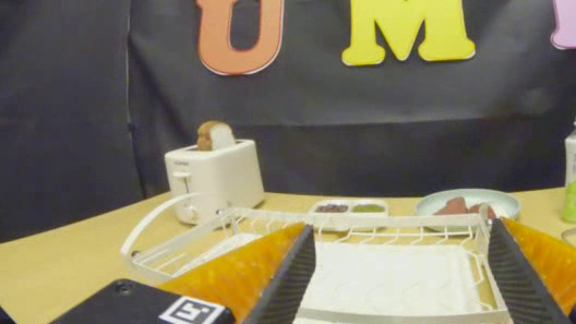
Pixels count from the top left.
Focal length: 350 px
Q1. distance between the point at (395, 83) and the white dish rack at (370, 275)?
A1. 22.7 in

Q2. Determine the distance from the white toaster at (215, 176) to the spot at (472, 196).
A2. 20.7 in

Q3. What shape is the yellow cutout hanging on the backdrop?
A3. It is shaped like the letter M.

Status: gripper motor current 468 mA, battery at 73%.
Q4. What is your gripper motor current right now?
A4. My gripper motor current is 468 mA.

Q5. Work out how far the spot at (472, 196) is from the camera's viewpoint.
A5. 26.7 in

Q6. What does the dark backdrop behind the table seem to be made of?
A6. Black fabric or sheeting

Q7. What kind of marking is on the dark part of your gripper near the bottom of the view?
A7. It has a square black-and-white marker on it.

